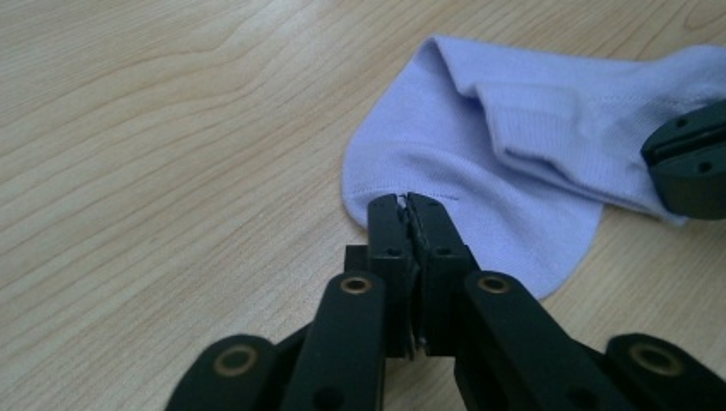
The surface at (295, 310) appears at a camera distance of 10 centimetres.
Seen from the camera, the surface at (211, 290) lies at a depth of 10 centimetres.
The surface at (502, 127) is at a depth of 11 centimetres.
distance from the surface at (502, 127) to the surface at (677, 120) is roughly 5 centimetres
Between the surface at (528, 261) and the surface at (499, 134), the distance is 4 centimetres.
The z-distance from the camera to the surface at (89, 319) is 10 centimetres.
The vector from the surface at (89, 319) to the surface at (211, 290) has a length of 3 centimetres.
